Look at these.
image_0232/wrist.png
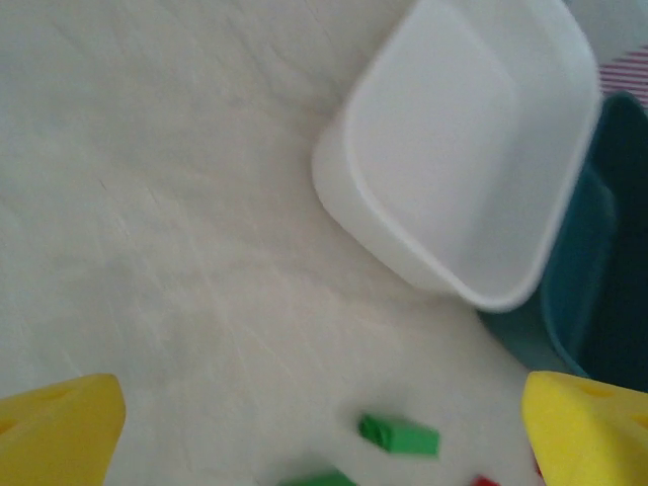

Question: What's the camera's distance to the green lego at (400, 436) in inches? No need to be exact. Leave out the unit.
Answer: 9

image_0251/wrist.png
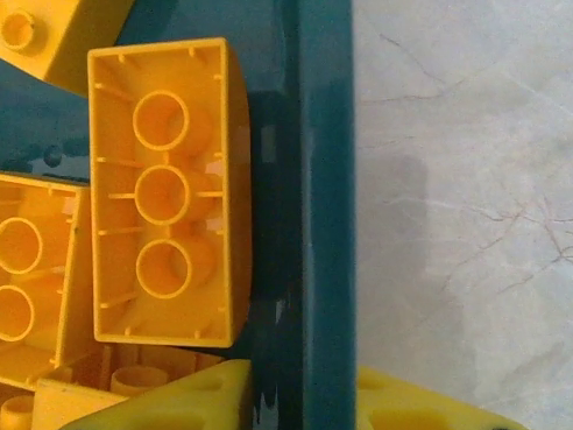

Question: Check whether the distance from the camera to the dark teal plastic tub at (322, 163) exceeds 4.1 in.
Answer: No.

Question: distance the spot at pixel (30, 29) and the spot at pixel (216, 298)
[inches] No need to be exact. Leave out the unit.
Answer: 3

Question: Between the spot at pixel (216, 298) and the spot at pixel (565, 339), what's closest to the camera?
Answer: spot at pixel (216, 298)

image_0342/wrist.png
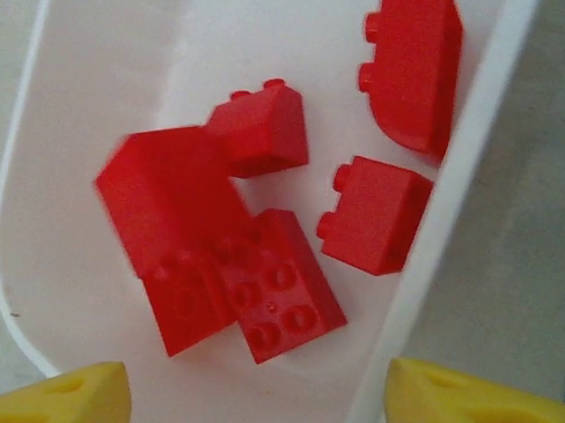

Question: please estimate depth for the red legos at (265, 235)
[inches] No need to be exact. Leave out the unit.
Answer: 6

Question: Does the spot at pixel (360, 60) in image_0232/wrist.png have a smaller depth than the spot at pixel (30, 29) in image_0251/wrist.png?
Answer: No.

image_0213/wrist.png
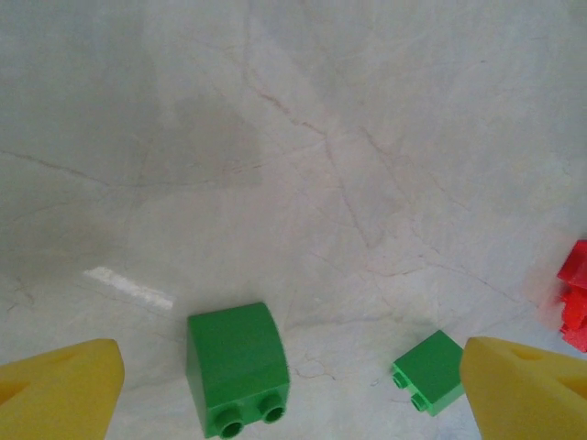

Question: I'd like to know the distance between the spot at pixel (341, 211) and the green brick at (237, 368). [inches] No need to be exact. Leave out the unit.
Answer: 3

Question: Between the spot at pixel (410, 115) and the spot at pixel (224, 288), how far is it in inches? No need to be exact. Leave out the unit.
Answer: 4

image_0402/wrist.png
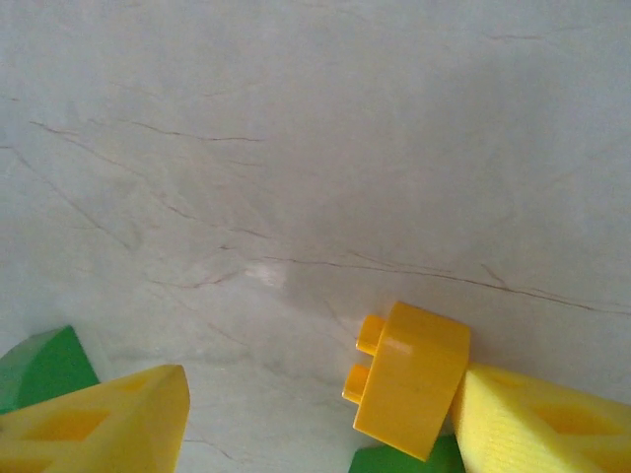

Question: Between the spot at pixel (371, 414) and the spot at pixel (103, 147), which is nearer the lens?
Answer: spot at pixel (371, 414)

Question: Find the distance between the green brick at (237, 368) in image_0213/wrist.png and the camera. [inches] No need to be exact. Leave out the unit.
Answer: 5

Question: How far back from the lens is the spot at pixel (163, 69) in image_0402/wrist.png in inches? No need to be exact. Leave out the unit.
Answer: 4

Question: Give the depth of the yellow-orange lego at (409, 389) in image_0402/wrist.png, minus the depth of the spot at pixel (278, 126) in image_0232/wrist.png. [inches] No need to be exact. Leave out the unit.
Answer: -6

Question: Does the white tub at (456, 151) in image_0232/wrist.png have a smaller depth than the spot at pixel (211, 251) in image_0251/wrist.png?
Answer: No.

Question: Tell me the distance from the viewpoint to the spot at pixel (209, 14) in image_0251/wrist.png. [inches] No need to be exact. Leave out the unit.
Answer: 4

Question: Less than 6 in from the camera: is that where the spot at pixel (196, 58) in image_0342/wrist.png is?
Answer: No.

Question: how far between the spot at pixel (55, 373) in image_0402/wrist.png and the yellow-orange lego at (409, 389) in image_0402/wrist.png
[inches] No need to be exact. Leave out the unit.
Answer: 5

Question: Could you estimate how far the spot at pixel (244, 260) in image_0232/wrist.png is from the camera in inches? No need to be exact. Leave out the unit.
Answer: 9

